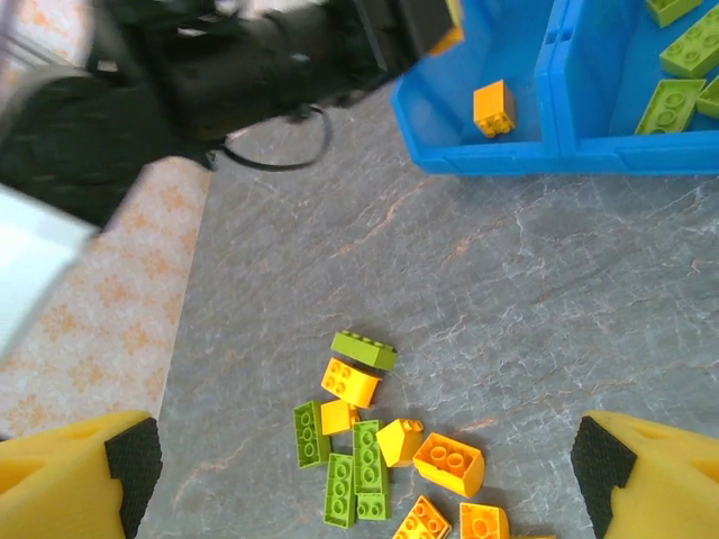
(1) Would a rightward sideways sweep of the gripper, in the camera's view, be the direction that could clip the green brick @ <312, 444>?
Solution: no
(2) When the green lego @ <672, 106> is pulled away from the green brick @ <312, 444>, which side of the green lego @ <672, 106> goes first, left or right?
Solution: right
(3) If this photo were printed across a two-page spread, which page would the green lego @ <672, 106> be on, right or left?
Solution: right
